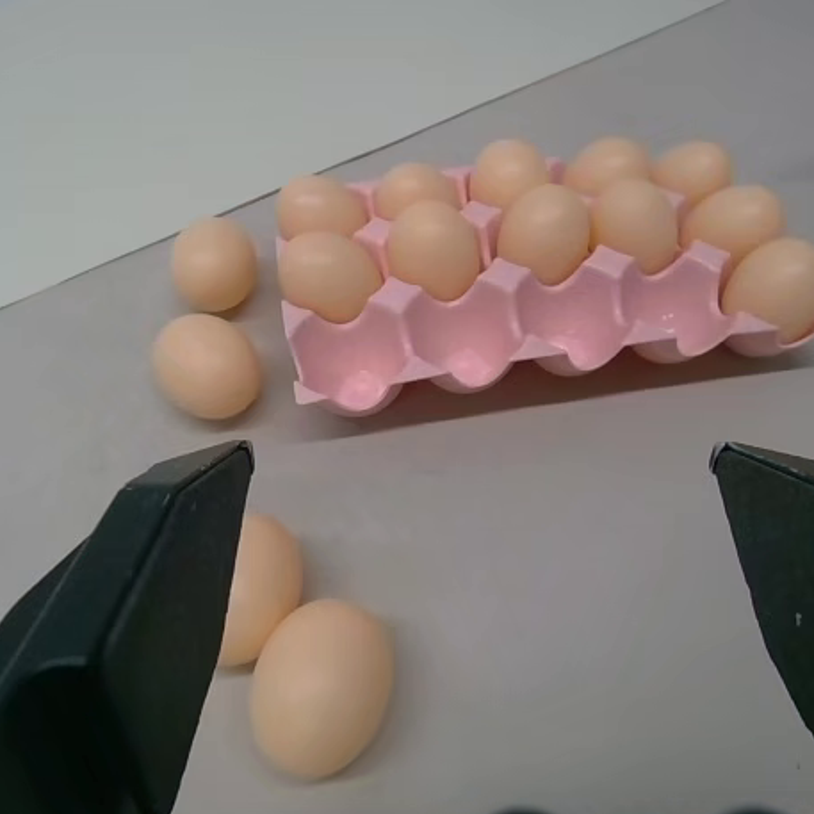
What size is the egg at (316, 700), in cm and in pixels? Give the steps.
Real size ~ 4.6 cm
Opposite edges: (292, 773), (349, 604)
Apparent size = sqrt((349 - 292)**2 + (773 - 604)**2) = 178 px
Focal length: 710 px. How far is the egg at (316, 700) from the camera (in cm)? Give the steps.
Depth = focal length * real size / apparent size = 710 * 4.6 / 178 = 18.3 cm
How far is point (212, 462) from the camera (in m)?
0.09
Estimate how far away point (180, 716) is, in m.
0.07
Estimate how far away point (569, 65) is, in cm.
47.9
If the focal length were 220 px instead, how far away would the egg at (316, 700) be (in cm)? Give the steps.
Depth = focal length * real size / apparent size = 220 * 4.6 / 178 = 5.7 cm
